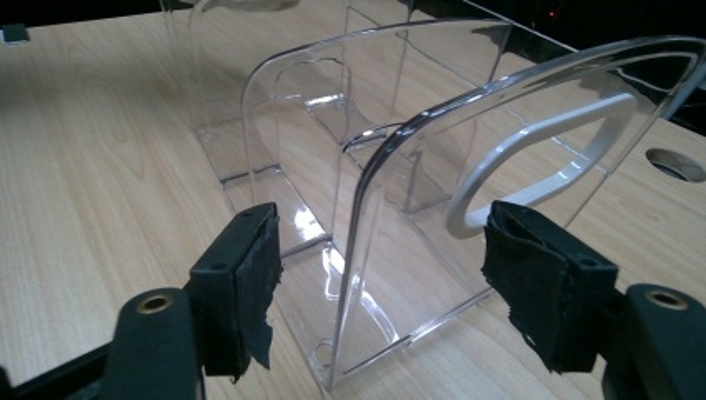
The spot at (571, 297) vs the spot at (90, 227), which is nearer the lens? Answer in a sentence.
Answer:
Depth-wise, of the spot at (571, 297) and the spot at (90, 227), the nearer is the spot at (571, 297).
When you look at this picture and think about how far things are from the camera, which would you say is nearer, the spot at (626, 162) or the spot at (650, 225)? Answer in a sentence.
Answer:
Of the spot at (626, 162) and the spot at (650, 225), the lower depth value goes to the spot at (650, 225).
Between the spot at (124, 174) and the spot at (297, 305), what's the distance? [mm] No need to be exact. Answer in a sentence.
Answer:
Measured in 3D, the distance from the spot at (124, 174) to the spot at (297, 305) is 163 mm.
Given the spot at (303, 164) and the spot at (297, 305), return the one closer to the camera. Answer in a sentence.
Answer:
Comparing the spot at (303, 164) with the spot at (297, 305), the nearer to the camera is the spot at (297, 305).
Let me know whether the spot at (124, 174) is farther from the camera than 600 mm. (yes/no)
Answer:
no
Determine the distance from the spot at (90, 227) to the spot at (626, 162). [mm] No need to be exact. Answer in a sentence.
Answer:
Between the spot at (90, 227) and the spot at (626, 162), the distance is 423 mm.
